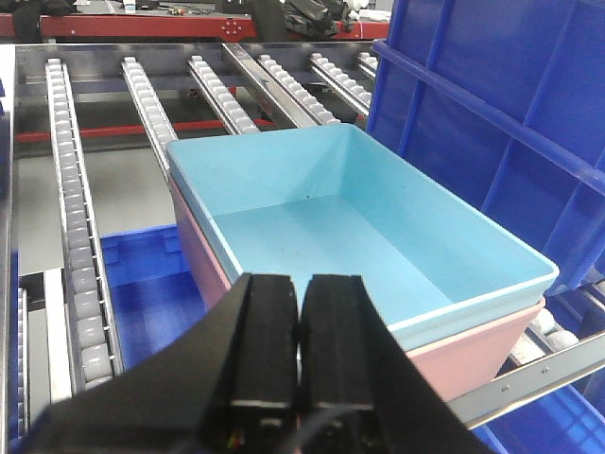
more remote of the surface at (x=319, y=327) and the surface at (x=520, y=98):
the surface at (x=520, y=98)
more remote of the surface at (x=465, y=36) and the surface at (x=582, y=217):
the surface at (x=465, y=36)
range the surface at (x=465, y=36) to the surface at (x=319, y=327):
22.6 in
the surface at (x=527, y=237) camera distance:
20.3 in
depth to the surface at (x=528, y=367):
18.2 in
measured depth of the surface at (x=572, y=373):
19.8 in
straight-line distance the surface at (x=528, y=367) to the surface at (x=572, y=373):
3.3 in
